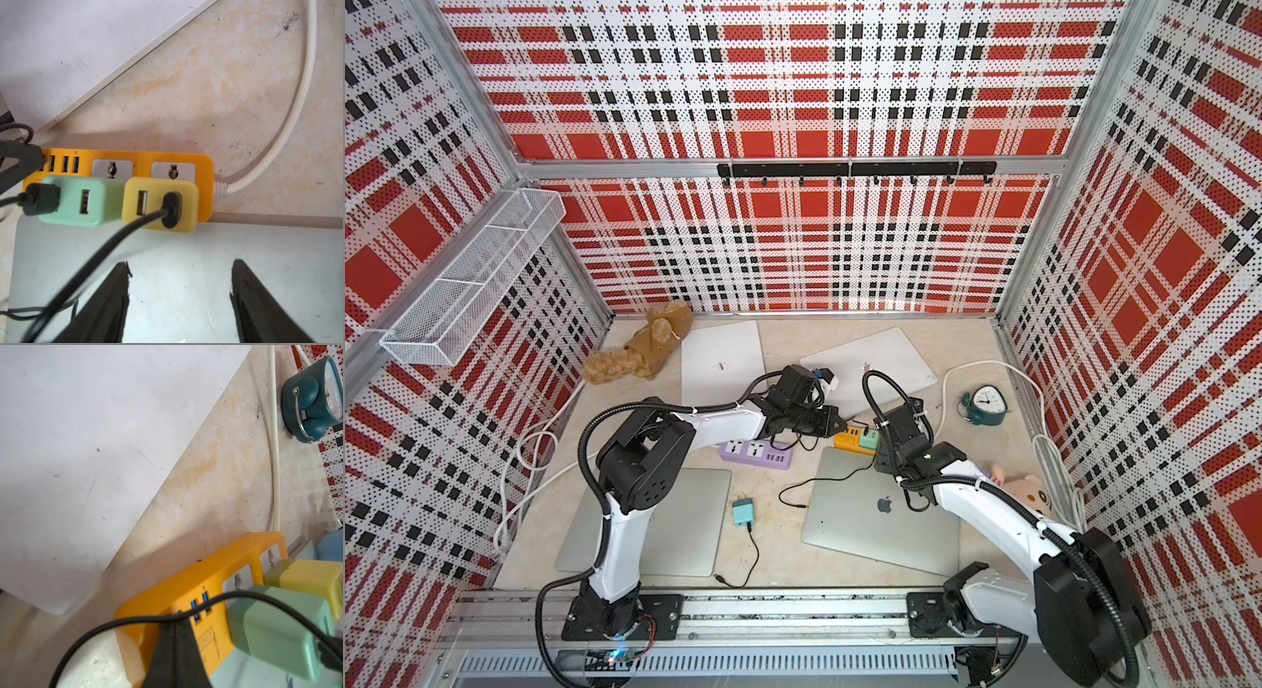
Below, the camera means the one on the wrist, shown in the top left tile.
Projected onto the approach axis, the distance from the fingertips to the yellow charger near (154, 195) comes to 2.5 cm.
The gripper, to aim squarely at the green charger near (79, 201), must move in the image up.
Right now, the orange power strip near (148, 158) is 8.7 cm from the gripper tips.
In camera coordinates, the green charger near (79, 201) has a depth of 10.8 cm.
